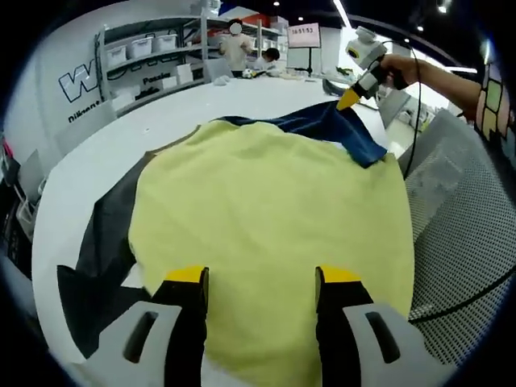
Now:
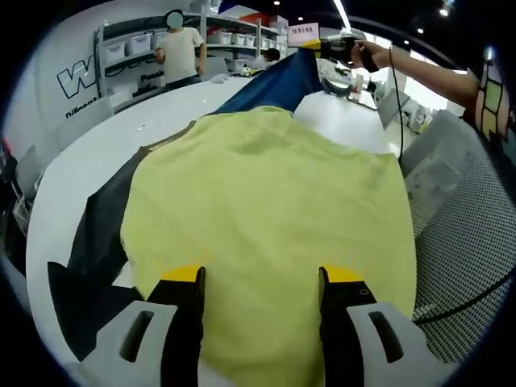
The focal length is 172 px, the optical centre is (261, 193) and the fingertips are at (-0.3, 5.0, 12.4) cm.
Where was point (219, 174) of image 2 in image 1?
[224, 178]
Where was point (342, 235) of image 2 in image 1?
[342, 235]
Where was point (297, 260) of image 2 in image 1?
[299, 259]
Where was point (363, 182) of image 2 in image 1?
[363, 183]
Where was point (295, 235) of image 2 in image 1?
[296, 235]
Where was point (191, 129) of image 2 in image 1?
[195, 134]
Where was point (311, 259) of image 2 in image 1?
[312, 259]
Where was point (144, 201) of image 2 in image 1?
[151, 204]
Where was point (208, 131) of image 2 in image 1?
[212, 136]
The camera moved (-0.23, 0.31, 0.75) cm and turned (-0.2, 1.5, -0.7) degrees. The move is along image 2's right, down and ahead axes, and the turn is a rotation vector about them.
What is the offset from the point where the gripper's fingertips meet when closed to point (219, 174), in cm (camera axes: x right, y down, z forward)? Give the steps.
Match in image 1: (224, 178)
Lens distortion: small
With the camera's turn undone = (224, 178) rotated by (0.2, -1.5, 0.7) degrees = (219, 177)
Shift in y = 177 − 174 = 3 px, too small to triangulate
Depth ≈ 20.4 cm
Right of the camera ≈ -5.2 cm
Down from the camera ≈ -2.3 cm
Offset = (right, down, depth) − fingertips = (-5.2, -2.3, 20.4) − (-0.3, 5.0, 12.4) = (-4.9, -7.3, 8.0) cm
Would closing now pinch that exact spot? no
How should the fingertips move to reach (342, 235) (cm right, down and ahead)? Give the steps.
Match in image 1: (342, 235)
Lens distortion: small
With the camera's turn undone = (342, 235) rotated by (0.2, -1.5, 0.7) degrees = (336, 235)
Shift in x = 336 − 342 = -6 px, too small to triangulate
Depth ≈ 14.6 cm
Right of the camera ≈ 7.6 cm
Down from the camera ≈ 3.9 cm
Offset = (right, down, depth) − fingertips = (7.6, 3.9, 14.6) − (-0.3, 5.0, 12.4) = (7.9, -1.1, 2.2) cm
Would closing now pinch that exact spot? no
